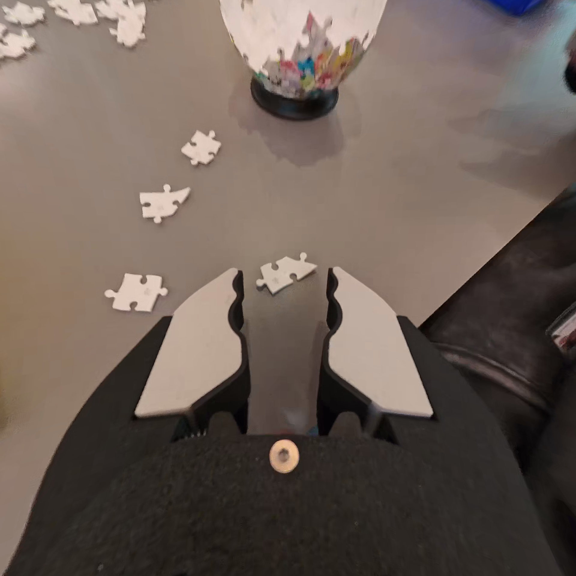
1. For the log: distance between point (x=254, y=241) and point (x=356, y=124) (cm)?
16.6
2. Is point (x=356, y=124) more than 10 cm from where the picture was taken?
yes
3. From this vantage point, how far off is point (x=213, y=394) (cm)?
6.5
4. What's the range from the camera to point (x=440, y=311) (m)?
0.234
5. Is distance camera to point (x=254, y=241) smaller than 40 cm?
yes
